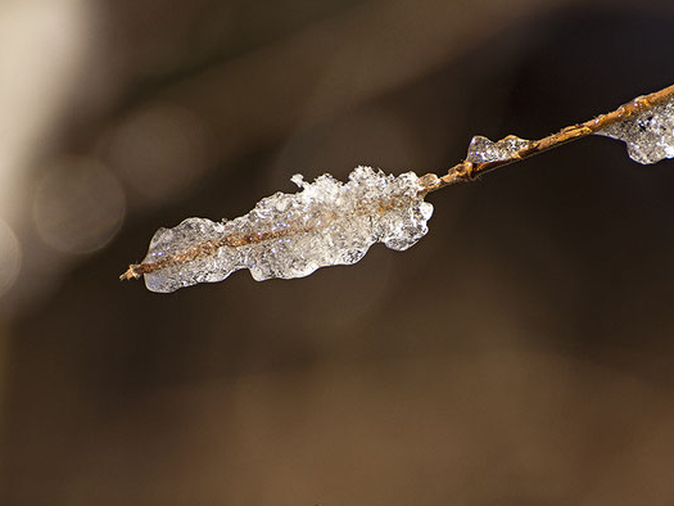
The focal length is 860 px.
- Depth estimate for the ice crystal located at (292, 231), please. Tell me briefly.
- Its depth is about 11.8 cm.
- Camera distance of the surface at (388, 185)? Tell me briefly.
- Its depth is about 11.8 cm.
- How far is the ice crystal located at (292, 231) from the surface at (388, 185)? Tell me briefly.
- Approximately 1.5 cm.
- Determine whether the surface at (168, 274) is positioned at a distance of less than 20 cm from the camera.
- yes
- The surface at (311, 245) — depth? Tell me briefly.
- Roughly 11.8 cm.
